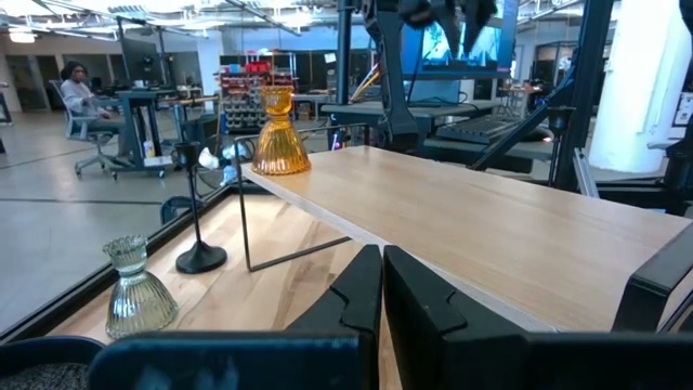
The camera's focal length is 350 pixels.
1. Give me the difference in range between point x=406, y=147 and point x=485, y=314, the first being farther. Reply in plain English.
Compared with point x=485, y=314, point x=406, y=147 is farther from the lens by 66 cm.
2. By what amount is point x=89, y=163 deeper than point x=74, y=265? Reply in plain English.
The extra depth of point x=89, y=163 over point x=74, y=265 is 147 cm.
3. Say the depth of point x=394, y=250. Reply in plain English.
Judging by eye, point x=394, y=250 is 10 cm from the camera.
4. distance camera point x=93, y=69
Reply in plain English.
In camera coordinates, point x=93, y=69 has a depth of 404 cm.
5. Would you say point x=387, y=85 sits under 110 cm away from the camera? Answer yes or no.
yes
